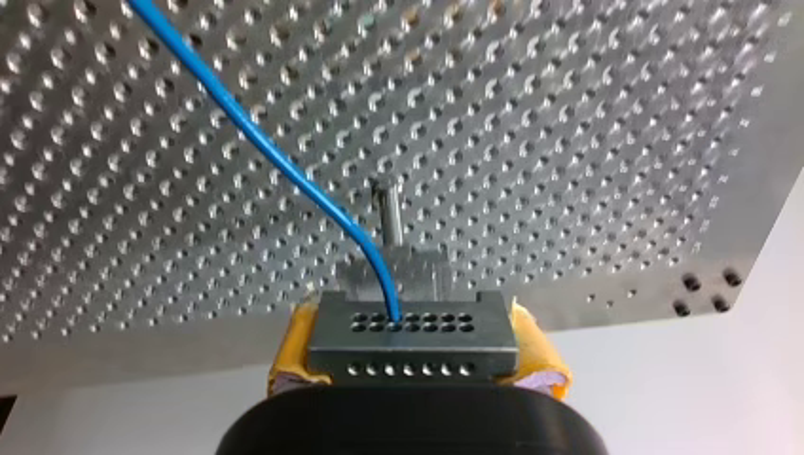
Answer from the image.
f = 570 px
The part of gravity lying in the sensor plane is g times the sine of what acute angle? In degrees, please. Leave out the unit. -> 43
